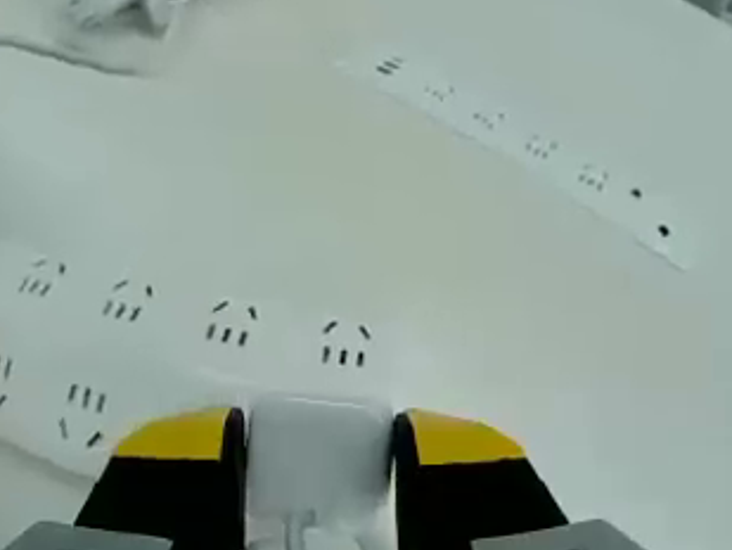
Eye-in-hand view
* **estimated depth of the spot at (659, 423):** 161 millimetres.
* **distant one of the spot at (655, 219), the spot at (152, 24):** The spot at (152, 24).
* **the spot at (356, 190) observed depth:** 208 millimetres.
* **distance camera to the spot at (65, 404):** 132 millimetres.
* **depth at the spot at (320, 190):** 205 millimetres.
